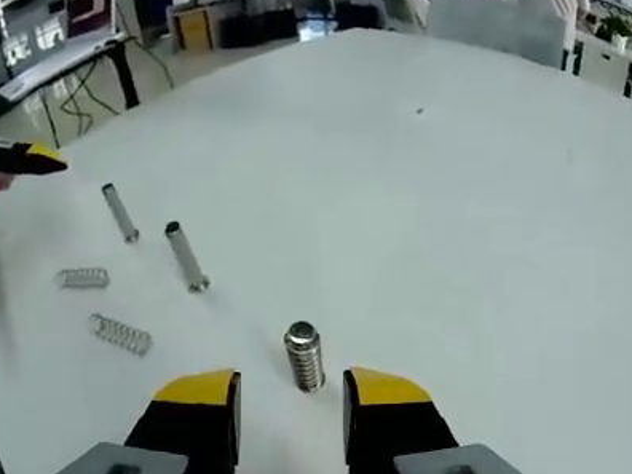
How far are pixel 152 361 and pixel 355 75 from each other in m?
0.575

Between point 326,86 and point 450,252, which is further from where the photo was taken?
point 326,86

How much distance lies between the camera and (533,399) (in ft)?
0.500

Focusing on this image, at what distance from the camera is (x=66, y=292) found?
0.232 m

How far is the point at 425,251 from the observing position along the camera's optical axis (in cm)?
24.8

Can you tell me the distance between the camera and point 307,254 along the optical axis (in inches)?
10.00

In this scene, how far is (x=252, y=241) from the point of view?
268 millimetres

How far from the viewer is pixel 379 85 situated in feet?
1.744

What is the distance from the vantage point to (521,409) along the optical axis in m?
0.150

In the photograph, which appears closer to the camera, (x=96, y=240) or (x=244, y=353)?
(x=244, y=353)

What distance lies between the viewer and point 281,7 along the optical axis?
437.3 centimetres

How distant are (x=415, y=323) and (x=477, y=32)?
1.009 metres

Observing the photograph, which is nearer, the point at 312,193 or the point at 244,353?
the point at 244,353

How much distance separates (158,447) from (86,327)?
7.84 inches

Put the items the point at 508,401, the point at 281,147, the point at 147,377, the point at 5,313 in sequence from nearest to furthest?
the point at 508,401, the point at 147,377, the point at 5,313, the point at 281,147

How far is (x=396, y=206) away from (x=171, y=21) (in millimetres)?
5363

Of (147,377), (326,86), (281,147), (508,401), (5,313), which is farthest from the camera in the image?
(326,86)

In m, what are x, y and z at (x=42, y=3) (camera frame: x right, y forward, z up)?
(-3.865, 2.753, 3.409)

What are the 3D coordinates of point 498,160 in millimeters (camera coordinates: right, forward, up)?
(211, 340, 85)

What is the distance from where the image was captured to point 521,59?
745 mm

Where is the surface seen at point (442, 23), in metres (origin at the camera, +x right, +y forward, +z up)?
(0.421, 0.861, 0.666)

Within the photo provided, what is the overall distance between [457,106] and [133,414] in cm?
53.8

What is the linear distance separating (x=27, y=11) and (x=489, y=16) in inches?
220.03
